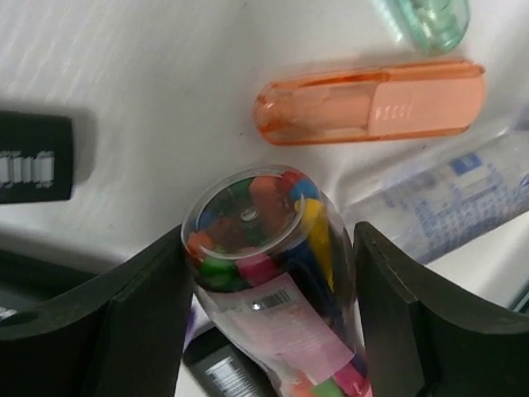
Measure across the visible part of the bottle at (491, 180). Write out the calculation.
Actual span ≈ 2.9 cm
Opposite edges: (477, 148), (508, 218)
Apparent span = √((508 - 477)² + (218 - 148)²) = 77 px
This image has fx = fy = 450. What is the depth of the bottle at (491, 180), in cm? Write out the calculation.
Depth = focal length · actual span / apparent span = 450 · 2.9 / 77 = 16.9 cm
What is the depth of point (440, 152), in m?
0.179
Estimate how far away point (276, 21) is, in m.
0.128
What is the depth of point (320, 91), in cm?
13.6
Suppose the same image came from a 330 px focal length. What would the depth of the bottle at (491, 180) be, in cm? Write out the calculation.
Depth = focal length · actual span / apparent span = 330 · 2.9 / 77 = 12.4 cm
